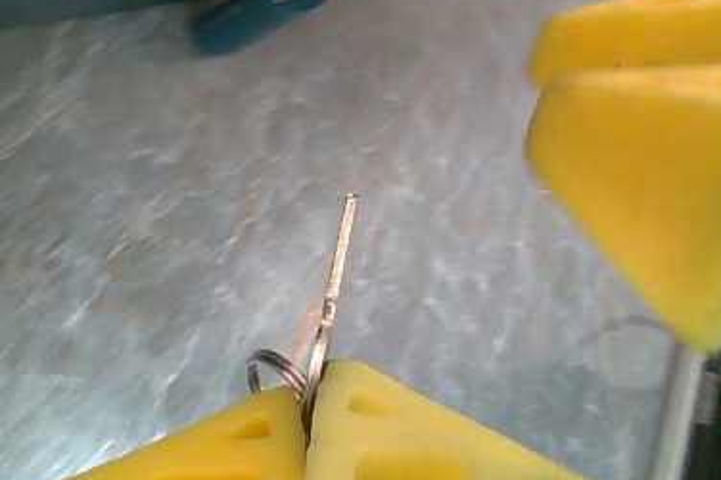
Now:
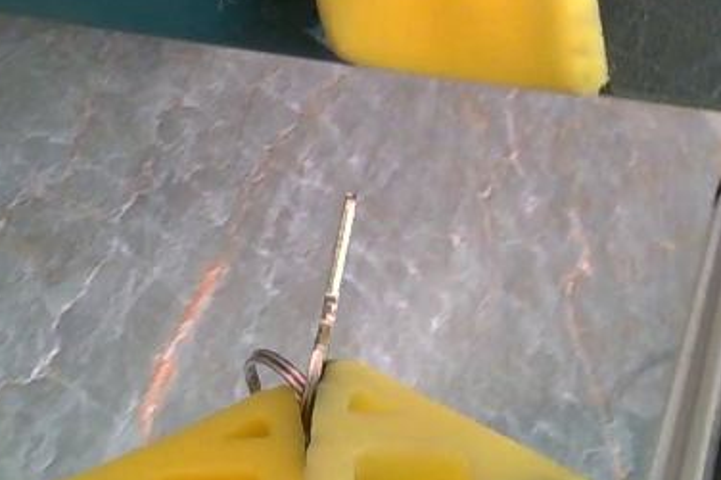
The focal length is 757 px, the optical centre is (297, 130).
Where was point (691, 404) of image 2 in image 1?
[683, 399]
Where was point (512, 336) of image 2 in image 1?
[560, 350]
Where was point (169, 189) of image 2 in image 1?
[275, 213]
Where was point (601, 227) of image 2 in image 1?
hidden
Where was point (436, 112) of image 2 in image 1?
[515, 96]
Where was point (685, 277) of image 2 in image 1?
hidden
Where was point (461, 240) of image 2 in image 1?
[527, 247]
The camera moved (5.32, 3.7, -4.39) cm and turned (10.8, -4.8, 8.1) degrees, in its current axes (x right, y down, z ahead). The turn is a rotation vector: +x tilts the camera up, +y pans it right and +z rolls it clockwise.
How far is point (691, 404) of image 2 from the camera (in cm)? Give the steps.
In image 1: (683, 399)
Lens distortion: small
Corrected for the turn = (683, 399) rotated by (-10.8, 4.8, -8.1) degrees = (856, 520)
Shift in x = 856 - 691 = 165 px
Pixels from centre = 856 - 297 = 559 px
Depth = (focal length * move right - pixels from centre * move ahead) / shift = (757 * 5.32 - 559 * (-4.39)) / 165 = (4027.24 - (-2454.01)) / 165 = 6481.25 / 165 = 39.3 cm
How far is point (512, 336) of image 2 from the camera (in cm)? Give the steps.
In image 1: (560, 350)
Lens distortion: small
Corrected for the turn = (560, 350) rotated by (-10.8, 4.8, -8.1) degrees = (699, 477)
Shift in x = 699 - 512 = 187 px
Pixels from centre = 699 - 297 = 402 px
Depth = (focal length * move right - pixels from centre * move ahead) / shift = (757 * 5.32 - 402 * (-4.39)) / 187 = (4027.24 - (-1764.78)) / 187 = 5792.02 / 187 = 31.0 cm
